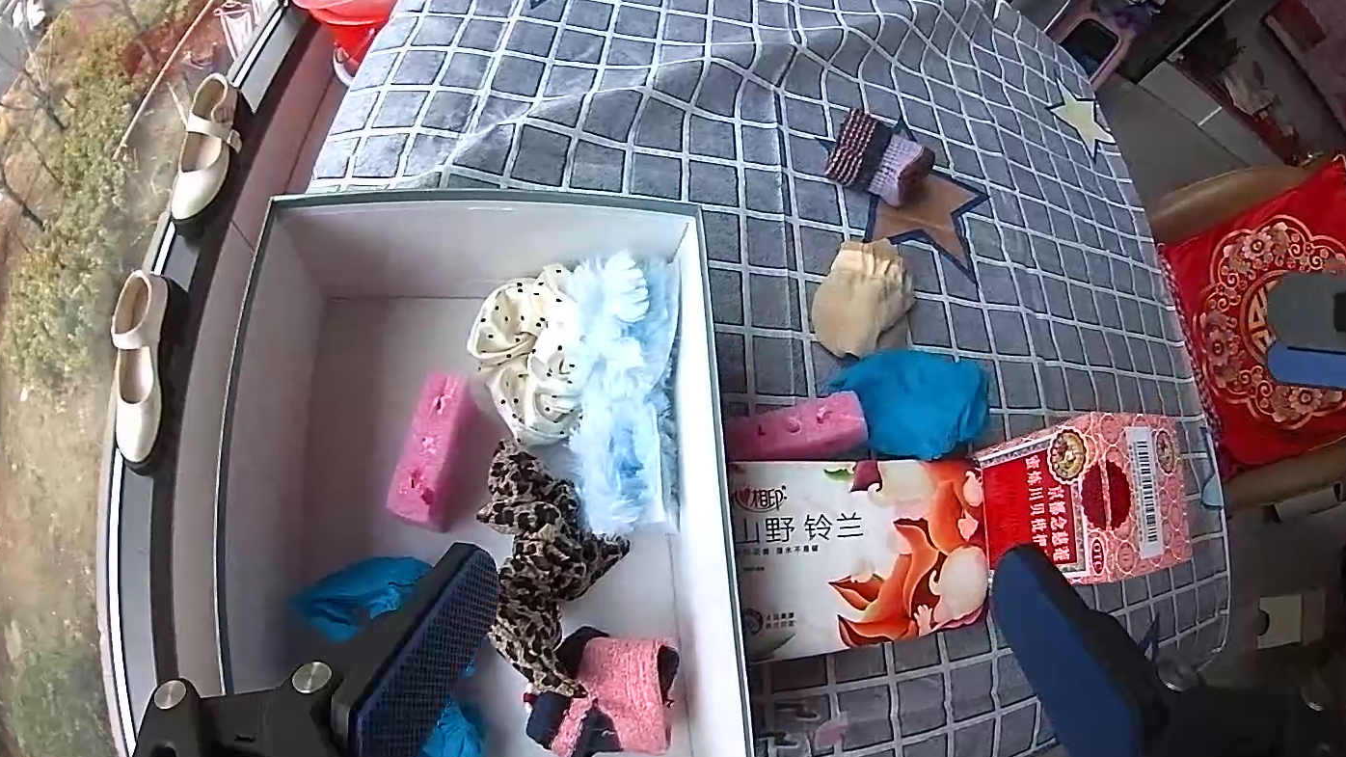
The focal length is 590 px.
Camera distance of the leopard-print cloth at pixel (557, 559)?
Roughly 9.4 inches from the viewpoint.
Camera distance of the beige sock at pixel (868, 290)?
Roughly 14.0 inches from the viewpoint.
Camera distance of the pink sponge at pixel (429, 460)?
Roughly 9.2 inches from the viewpoint.
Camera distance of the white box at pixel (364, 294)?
Roughly 11.2 inches from the viewpoint.
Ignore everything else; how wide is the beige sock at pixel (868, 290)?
I'd put it at 2.1 inches.
